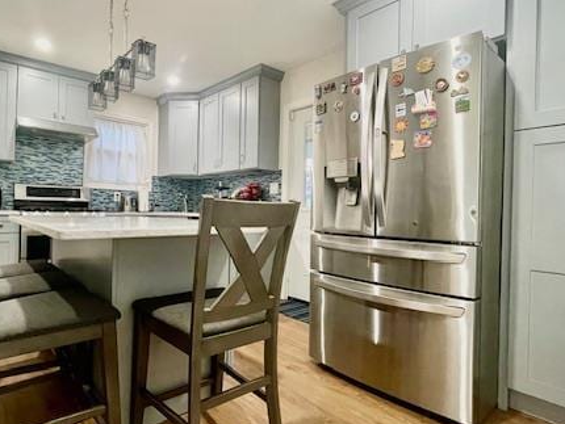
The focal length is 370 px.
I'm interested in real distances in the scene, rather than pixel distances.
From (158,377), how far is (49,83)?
3.40 meters

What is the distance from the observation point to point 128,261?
147 cm

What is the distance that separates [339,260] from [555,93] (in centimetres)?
127

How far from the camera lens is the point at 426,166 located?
1.89 metres

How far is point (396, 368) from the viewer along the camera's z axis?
194cm

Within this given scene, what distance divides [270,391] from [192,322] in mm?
488

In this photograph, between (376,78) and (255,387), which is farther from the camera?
(376,78)

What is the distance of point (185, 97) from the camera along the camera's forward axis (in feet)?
15.0

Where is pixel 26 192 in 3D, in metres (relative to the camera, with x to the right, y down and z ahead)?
(-2.59, -0.20, 3.50)

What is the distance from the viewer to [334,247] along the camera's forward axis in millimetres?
2201

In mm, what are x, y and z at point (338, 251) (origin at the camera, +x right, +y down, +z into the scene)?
(307, 225, 2192)

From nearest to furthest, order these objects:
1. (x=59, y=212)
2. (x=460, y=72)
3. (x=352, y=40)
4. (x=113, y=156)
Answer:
(x=460, y=72)
(x=352, y=40)
(x=59, y=212)
(x=113, y=156)

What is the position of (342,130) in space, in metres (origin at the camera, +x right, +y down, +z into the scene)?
(0.33, -0.47, 2.20)

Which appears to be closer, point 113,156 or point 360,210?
point 360,210

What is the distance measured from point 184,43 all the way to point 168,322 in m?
2.81

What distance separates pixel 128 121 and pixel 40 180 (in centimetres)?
131

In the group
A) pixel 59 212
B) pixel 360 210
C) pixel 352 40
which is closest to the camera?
pixel 360 210

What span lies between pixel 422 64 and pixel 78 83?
3.52 m

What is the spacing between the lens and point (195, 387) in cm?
117

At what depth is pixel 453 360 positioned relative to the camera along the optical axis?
70.3 inches

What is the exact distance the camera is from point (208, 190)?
4.90 meters

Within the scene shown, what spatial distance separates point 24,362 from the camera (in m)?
2.10

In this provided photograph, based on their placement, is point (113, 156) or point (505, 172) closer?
point (505, 172)
